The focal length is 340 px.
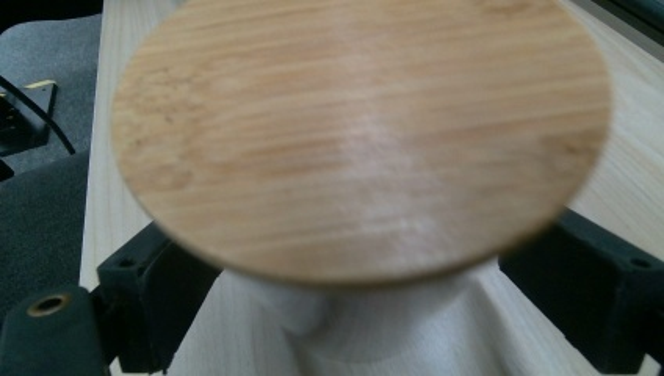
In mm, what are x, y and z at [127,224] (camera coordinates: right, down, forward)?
(-99, 18, 164)

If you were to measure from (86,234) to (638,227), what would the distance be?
243 millimetres

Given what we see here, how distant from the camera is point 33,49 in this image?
1.344m

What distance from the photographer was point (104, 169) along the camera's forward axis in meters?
0.185

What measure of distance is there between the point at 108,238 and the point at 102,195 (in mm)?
29

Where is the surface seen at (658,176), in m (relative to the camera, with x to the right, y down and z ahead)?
(0.142, -0.005, 0.147)

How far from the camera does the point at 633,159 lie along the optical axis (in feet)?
0.501

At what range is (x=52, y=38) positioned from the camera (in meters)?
1.383

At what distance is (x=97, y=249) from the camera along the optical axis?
0.158m

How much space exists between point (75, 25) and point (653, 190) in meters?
1.891

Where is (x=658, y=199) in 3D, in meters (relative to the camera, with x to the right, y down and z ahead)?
(0.136, 0.005, 0.141)

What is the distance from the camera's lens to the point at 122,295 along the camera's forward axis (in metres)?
0.065

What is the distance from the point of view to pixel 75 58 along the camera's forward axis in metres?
1.293

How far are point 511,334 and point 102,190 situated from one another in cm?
19.9

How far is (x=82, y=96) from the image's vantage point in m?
1.162

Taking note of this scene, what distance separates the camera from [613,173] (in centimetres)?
15.0
